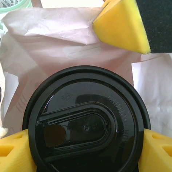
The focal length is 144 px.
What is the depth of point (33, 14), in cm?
9.2
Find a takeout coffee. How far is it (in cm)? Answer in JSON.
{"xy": [84, 110], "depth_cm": 8.9}
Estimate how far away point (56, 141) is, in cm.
8.5
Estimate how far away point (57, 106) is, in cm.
9.0
